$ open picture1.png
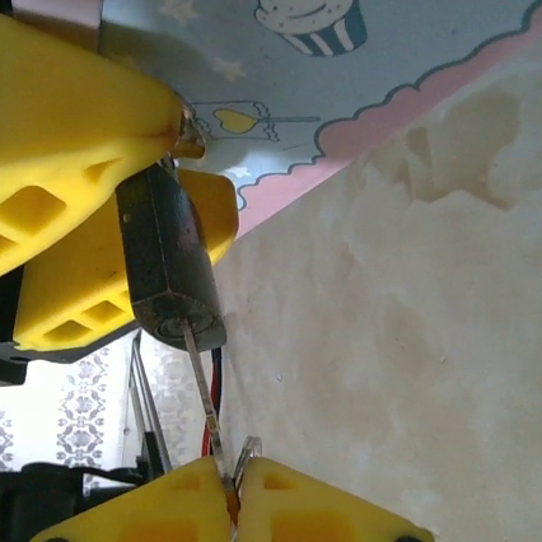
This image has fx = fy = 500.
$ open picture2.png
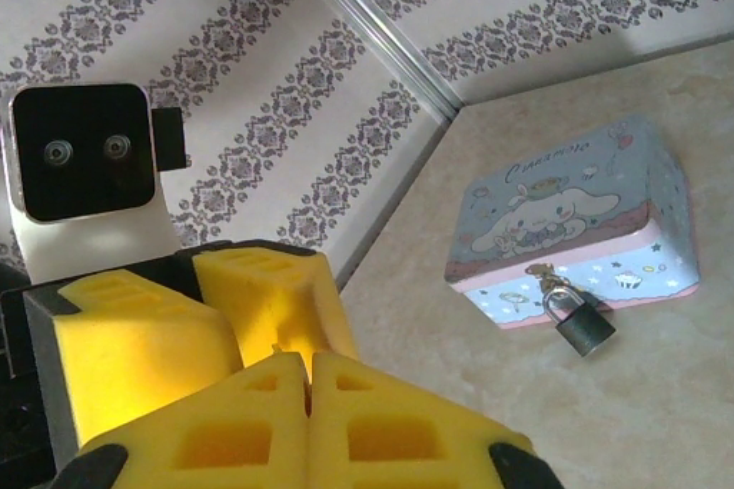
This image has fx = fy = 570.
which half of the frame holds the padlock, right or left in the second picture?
right

